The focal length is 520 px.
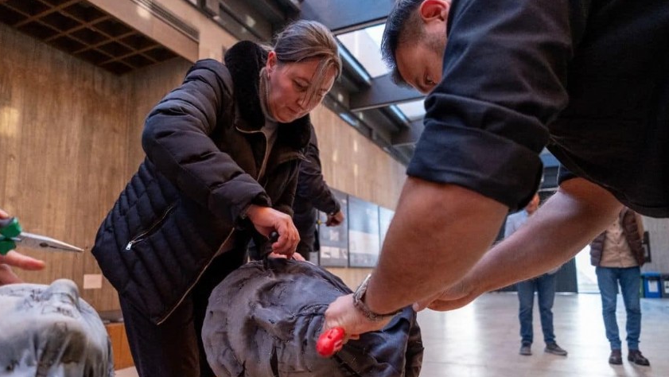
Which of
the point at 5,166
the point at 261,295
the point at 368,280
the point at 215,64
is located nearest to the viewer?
the point at 368,280

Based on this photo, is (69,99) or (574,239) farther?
(69,99)

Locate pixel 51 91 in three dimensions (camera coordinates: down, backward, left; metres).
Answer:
(-0.79, -4.26, 2.32)

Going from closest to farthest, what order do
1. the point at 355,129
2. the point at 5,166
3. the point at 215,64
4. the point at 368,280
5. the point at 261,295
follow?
the point at 368,280 < the point at 261,295 < the point at 215,64 < the point at 5,166 < the point at 355,129

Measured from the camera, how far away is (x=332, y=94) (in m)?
8.31

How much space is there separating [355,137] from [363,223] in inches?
61.6

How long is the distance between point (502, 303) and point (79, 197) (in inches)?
332

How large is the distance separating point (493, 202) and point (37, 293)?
550mm

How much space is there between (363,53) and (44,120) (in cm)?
517

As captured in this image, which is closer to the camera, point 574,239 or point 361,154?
point 574,239

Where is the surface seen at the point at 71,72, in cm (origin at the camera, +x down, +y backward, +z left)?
(-100, -450, 227)

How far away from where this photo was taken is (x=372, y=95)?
899cm

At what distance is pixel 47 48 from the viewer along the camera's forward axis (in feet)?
14.1

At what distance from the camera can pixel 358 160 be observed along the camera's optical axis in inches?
374

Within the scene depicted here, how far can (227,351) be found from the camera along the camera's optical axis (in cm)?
107

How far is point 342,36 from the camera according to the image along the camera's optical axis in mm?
7408

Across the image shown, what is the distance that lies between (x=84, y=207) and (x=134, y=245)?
3.41 meters

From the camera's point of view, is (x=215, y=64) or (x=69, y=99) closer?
(x=215, y=64)

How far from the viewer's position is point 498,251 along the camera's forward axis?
1.23m

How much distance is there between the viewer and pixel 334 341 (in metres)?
0.86

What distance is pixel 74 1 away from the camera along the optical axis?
377 cm

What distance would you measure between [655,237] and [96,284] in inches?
551

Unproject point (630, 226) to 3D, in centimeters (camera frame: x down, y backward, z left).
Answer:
(31, -420, -239)
